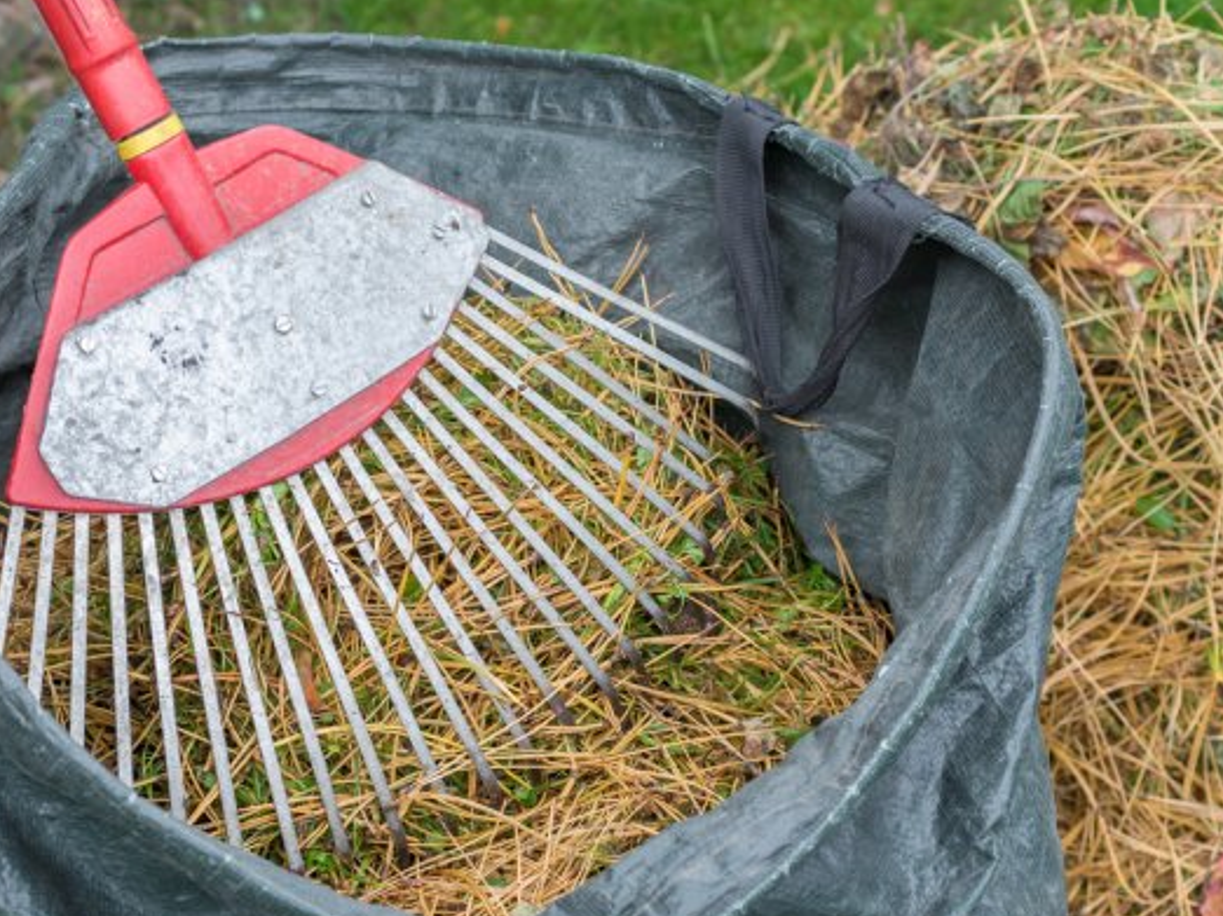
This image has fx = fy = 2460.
[INFO] measured distance the metal plate on rake head located at <256, 340> to the black webbing handle located at <760, 270>: 0.8ft.
[INFO] the metal plate on rake head located at <256, 340> depth (from camera): 4.1ft.
[INFO] the metal plate on rake head located at <256, 340> size along longest axis: 0.8ft.
